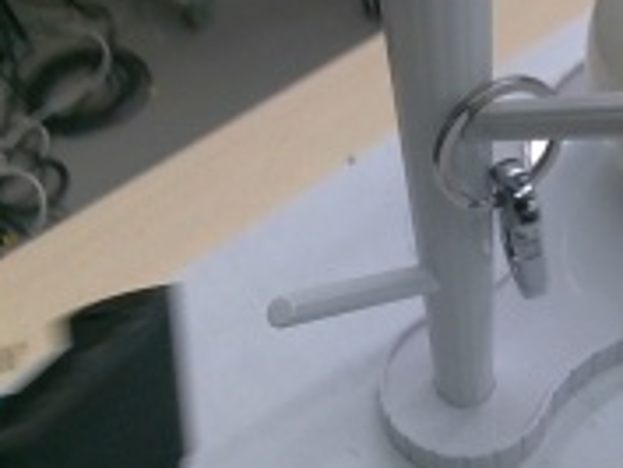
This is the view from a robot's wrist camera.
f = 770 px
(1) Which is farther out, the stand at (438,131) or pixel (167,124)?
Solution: Pixel (167,124)
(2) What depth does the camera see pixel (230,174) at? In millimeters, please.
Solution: Approximately 375 millimeters
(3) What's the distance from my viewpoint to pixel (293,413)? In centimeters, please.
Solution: Approximately 26.7 centimeters
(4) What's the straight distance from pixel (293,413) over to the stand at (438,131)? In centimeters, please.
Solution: Approximately 14.2 centimeters
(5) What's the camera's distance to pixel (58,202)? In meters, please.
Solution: Approximately 1.358 meters
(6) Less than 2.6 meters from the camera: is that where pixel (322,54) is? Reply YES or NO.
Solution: YES
